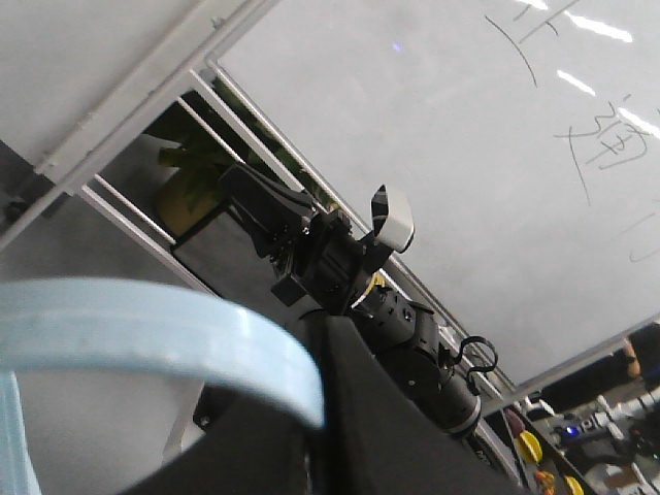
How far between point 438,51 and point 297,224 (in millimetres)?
682

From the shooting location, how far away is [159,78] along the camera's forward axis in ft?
4.20

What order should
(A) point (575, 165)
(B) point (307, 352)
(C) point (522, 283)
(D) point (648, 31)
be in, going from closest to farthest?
1. (B) point (307, 352)
2. (D) point (648, 31)
3. (A) point (575, 165)
4. (C) point (522, 283)

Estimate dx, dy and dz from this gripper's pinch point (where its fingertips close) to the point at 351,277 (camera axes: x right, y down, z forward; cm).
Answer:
(2.7, 1.1, 29.7)

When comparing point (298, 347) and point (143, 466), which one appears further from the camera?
point (143, 466)

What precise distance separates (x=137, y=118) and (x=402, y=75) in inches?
20.71

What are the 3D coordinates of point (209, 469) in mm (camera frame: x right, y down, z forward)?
(-13, 29, 62)

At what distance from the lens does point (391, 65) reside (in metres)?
0.97

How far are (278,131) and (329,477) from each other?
0.98 m

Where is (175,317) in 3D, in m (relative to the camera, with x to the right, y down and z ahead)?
(-0.020, 0.013, 0.073)

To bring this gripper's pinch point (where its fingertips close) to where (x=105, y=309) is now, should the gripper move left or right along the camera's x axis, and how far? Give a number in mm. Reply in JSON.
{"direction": "left", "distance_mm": 30}

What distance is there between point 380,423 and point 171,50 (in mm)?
1310

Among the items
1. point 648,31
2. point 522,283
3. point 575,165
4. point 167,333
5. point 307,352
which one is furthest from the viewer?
point 522,283

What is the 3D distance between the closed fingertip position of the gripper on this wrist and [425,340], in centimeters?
34.4

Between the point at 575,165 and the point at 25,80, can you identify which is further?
the point at 25,80

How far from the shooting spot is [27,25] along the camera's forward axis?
123.2cm

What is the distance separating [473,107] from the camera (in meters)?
1.01

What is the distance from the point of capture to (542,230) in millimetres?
1147

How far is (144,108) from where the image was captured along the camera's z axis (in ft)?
3.29

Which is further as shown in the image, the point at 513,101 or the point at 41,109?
the point at 41,109

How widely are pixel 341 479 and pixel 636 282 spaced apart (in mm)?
1368

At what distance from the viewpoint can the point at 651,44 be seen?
944 millimetres

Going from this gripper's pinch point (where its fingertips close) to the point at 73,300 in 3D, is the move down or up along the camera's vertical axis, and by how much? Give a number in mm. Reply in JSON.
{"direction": "up", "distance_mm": 20}

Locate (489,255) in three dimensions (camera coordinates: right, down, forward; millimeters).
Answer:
(396, 64, 1183)

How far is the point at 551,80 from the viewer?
97.9 cm

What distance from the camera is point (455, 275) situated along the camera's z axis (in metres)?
1.22

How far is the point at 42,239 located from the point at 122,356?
62.57 inches
